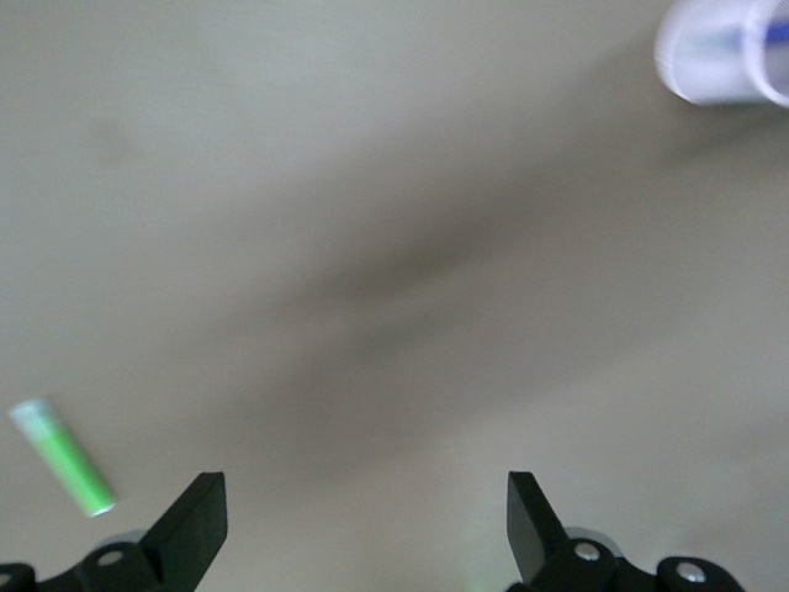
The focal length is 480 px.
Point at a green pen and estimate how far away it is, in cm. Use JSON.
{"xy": [65, 458], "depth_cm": 45.4}
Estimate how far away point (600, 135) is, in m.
0.399
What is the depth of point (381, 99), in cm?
37.1
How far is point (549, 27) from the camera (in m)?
0.365
